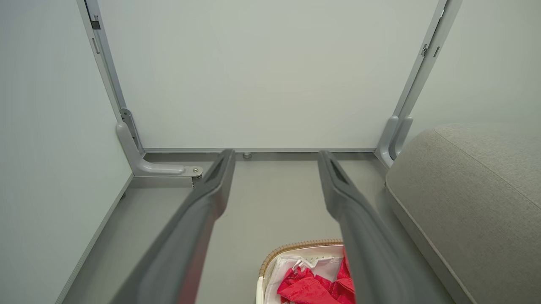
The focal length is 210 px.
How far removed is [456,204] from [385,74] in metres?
0.463

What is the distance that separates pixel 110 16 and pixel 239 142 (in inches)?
20.48

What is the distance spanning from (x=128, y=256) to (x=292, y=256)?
427 millimetres

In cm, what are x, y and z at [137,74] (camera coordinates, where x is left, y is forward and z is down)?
(39.8, 60.3, -21.0)

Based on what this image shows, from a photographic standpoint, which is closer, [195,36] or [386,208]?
[195,36]

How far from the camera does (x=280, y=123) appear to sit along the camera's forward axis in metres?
0.758

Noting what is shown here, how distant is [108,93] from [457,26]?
1.062m

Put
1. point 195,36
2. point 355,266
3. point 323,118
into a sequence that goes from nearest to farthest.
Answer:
point 355,266 < point 195,36 < point 323,118

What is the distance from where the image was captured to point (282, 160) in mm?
885

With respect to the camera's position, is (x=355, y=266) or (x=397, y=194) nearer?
(x=355, y=266)

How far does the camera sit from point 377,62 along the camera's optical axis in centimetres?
67.6

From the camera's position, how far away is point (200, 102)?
676 mm

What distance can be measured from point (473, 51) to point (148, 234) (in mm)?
1216

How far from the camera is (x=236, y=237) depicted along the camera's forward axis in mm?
582

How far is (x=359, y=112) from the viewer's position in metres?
0.772

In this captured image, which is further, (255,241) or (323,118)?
(323,118)

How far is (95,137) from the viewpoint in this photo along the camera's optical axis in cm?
46.6

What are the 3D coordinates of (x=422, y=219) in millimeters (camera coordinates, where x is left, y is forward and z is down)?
(-384, 508, 189)

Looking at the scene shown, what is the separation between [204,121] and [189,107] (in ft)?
0.222

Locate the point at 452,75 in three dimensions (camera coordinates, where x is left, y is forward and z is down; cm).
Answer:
(-67.1, 73.1, -25.7)

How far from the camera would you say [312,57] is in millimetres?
642

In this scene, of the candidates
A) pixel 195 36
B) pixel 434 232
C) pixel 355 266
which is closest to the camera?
pixel 355 266

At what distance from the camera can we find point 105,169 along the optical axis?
505mm
